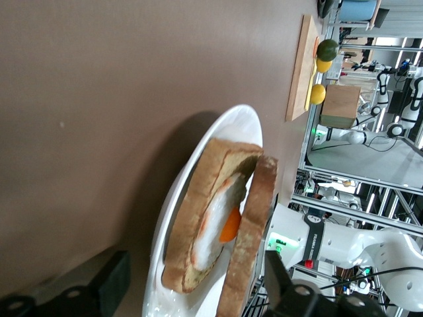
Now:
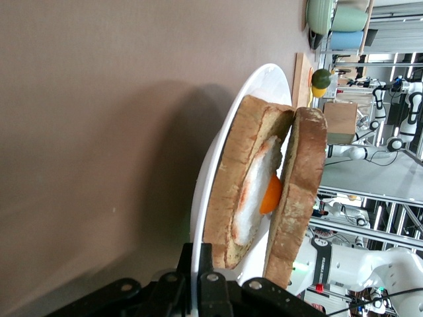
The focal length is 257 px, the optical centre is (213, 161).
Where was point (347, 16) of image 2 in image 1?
out of view
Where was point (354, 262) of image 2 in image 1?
[346, 240]
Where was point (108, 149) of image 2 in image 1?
[50, 37]
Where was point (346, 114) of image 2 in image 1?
[348, 97]
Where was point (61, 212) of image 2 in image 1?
out of view
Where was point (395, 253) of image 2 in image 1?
[387, 233]
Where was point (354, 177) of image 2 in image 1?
[351, 161]
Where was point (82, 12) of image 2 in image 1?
out of view
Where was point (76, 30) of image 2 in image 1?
out of view
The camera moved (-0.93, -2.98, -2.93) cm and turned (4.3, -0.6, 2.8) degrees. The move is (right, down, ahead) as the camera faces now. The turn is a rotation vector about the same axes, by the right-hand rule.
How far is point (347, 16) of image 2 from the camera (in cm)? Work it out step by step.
Match in image 1: out of view, so can't triangulate
Depth: about 88.4 cm
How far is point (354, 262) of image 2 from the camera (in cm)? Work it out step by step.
Match in image 1: (346, 240)
Lens distortion: small
With the camera's turn undone = (346, 240) rotated by (-4.3, 0.6, -2.8) degrees = (357, 255)
Disparity in y = 255 - 262 = -7 px, too small to triangulate
Depth: about 67.4 cm
